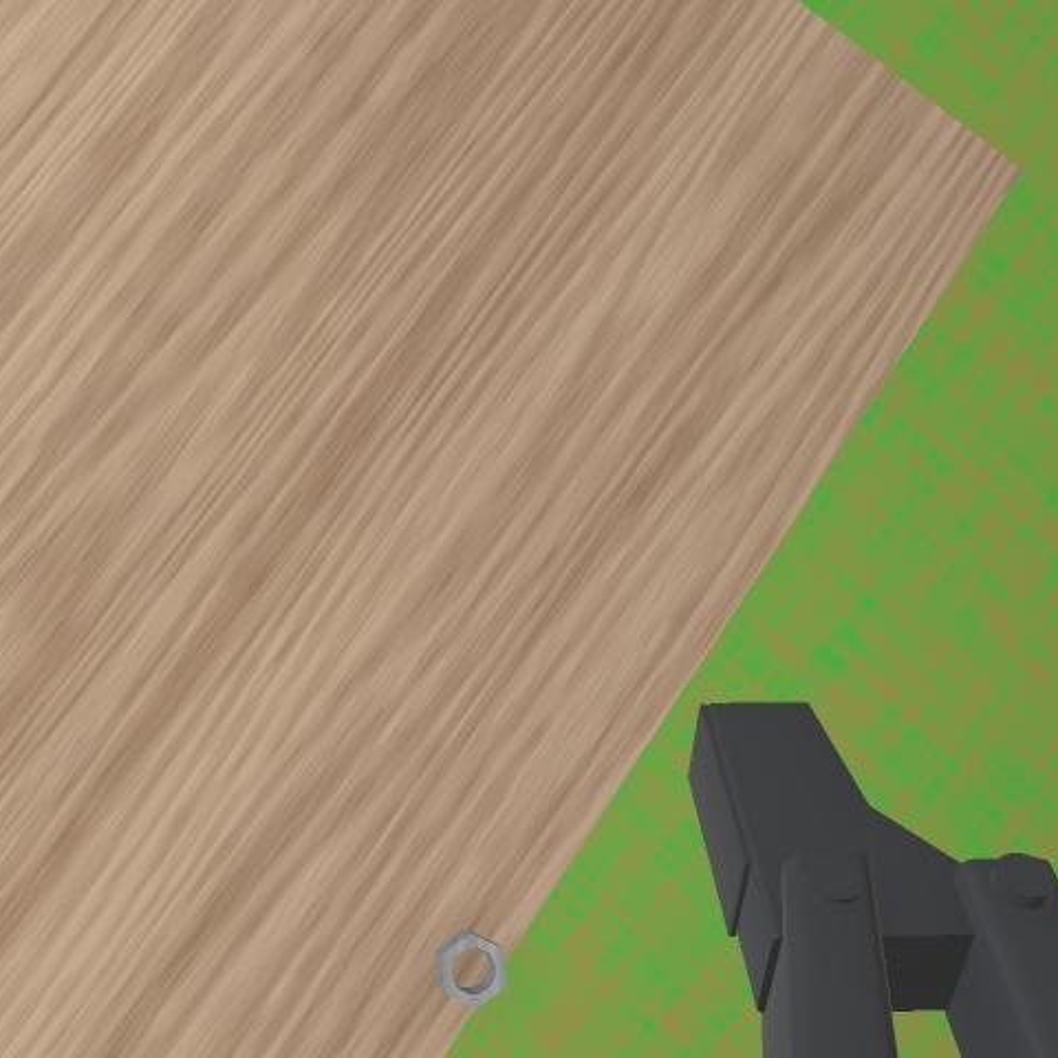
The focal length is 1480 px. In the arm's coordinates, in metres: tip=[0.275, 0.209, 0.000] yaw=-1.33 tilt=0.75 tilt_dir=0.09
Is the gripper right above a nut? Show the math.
Nut: at (490, 979)
Going straight down, the gripper lands at: (172, 728)
Offset right in the picture ≈ 0.047 m
Offset up in the picture ≈ -0.038 m
Picture right, in the arm's axes = (cos(yaw), sin(yaw)) = (cos(-1.33), sin(-1.33)) = (0.238, -0.971)
Picture up, in the arm's axes = (-sin(yaw), cos(yaw)) = (0.971, 0.238)
Move = offset right × picture right + offset up × picture up = 0.047 × (0.238, -0.971) + (-0.038) × (0.971, 0.238) = (-0.026, -0.055) m
Goal = tip + move = (0.275, 0.209) + (-0.026, -0.055) = (0.249, 0.154) m
Distance to move = √((-0.026)² + (-0.055)²) = 0.061 m
Lined up (within 0.02 m)? 0.061 ≥ 0.02, so no
